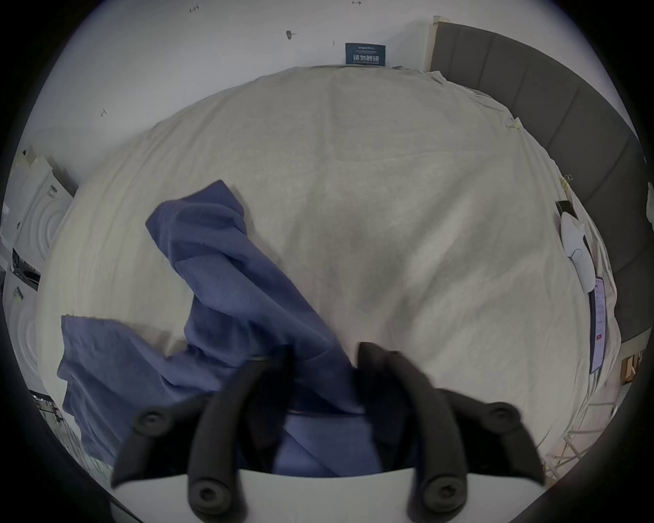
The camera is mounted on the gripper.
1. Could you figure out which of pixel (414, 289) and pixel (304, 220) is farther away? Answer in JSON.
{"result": "pixel (304, 220)"}
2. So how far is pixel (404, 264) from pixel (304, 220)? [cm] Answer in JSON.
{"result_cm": 9.0}
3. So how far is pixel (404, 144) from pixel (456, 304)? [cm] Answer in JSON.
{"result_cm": 19.4}
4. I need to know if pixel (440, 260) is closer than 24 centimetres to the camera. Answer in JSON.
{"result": true}
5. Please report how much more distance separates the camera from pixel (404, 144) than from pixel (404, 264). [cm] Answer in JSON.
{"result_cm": 6.0}
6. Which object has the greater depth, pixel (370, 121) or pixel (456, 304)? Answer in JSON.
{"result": "pixel (370, 121)"}
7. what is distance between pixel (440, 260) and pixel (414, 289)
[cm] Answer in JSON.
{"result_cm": 3.6}
